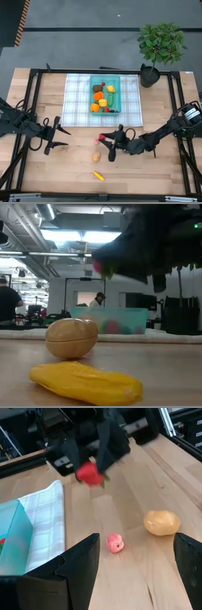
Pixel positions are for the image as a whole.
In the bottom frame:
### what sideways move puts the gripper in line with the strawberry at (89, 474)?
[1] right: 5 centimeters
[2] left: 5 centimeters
[2] left: 5 centimeters

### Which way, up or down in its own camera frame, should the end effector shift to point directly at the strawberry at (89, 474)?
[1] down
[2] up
[2] up

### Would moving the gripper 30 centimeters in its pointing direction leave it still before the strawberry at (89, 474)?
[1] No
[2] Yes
[1] No

